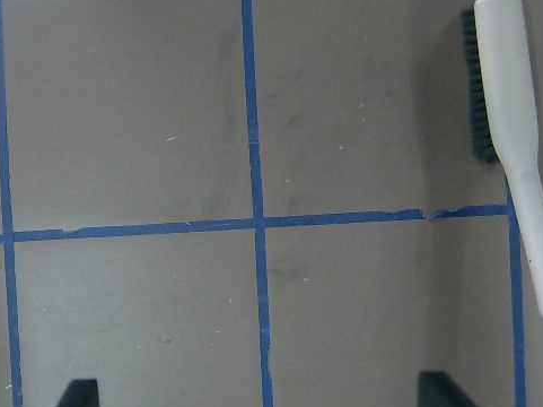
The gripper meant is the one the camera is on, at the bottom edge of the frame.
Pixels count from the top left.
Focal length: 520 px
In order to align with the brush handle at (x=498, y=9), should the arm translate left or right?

Right.

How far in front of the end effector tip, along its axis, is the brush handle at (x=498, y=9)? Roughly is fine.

30 cm.

